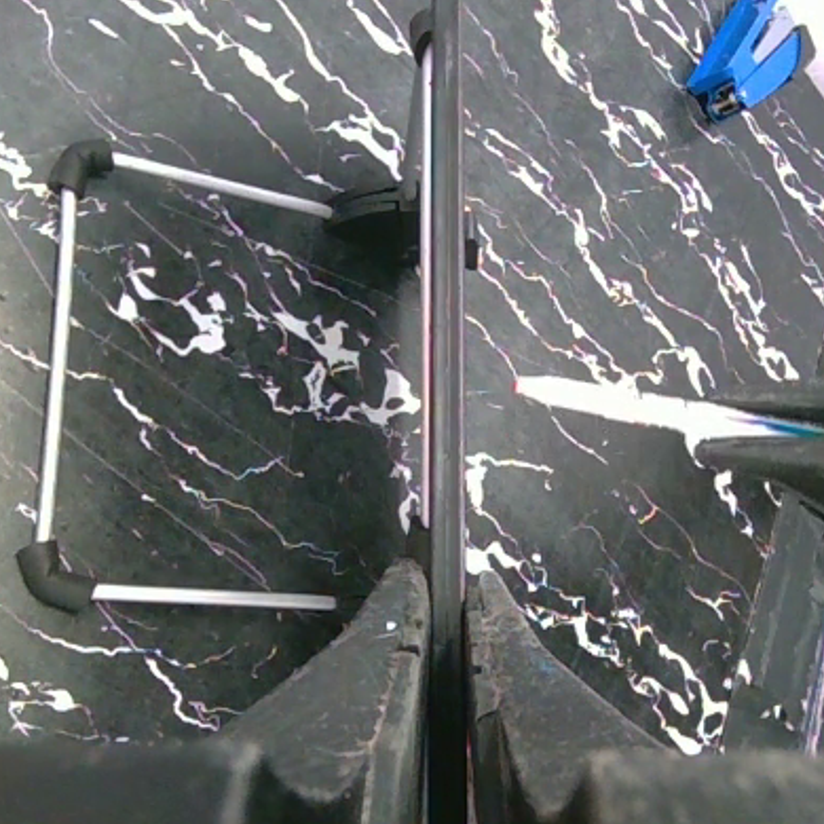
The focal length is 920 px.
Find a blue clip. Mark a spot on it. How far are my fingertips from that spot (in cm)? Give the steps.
Where the fingertips would meet: pixel (444, 585), depth ≈ 14.9 cm
Blue clip: pixel (757, 53), depth ≈ 59.9 cm
Forward = object depth − fingertip depth = 59.9 − 14.9 = 45.0 cm
Right of the fingertips ≈ 20.0 cm
Down from the fingertips ≈ -29.7 cm
Total distance = √(forward² + right² + down²) = √(45.0² + 20.0² + (-29.7)²) = 57.5 cm
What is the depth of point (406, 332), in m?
0.387
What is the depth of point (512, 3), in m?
0.483
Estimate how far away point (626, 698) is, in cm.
42.1
